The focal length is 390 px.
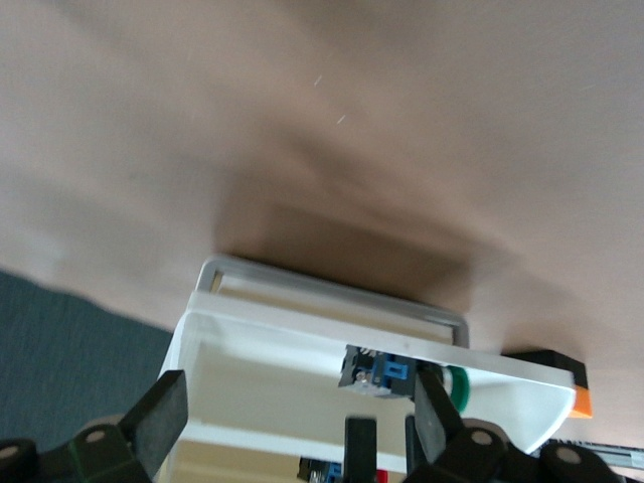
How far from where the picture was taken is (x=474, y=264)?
31.9 centimetres

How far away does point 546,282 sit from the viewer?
0.324m

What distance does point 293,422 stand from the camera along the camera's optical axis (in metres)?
0.342

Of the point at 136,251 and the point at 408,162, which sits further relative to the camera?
the point at 136,251

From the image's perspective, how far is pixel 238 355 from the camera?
1.128ft

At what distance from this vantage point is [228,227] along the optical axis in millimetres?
341

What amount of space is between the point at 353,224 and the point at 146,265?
29.2cm

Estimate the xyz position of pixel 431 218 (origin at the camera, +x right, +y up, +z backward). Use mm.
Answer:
(74, 19, -271)

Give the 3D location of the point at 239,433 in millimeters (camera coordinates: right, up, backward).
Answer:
(-72, -159, -328)

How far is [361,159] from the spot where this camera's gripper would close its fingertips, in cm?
13.5

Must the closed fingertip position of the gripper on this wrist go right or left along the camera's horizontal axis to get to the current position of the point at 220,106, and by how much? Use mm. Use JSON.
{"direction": "left", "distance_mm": 47}

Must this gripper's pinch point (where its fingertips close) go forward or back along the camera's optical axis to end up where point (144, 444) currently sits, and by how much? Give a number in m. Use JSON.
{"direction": "back", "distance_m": 0.048}

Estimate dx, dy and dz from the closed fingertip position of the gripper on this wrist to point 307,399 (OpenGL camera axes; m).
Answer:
(-0.006, -0.077, -0.187)

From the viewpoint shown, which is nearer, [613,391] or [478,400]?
[478,400]

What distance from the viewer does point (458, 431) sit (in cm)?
11.2

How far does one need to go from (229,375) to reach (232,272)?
95mm

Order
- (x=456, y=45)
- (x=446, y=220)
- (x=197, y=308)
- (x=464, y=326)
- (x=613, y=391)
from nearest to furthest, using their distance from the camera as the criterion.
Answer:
1. (x=456, y=45)
2. (x=197, y=308)
3. (x=446, y=220)
4. (x=464, y=326)
5. (x=613, y=391)

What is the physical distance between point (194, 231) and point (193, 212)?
0.126ft

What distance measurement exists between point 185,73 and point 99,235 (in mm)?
285

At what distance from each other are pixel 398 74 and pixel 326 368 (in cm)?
26.5

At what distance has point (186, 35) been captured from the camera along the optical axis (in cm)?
17.7

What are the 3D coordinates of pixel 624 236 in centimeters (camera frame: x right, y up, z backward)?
(19.3, 0.6, -25.0)

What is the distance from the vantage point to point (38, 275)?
60.2 centimetres

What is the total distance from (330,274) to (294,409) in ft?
0.425

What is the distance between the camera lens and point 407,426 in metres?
0.283

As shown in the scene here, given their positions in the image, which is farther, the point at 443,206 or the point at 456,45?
the point at 443,206

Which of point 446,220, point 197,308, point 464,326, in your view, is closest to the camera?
point 197,308
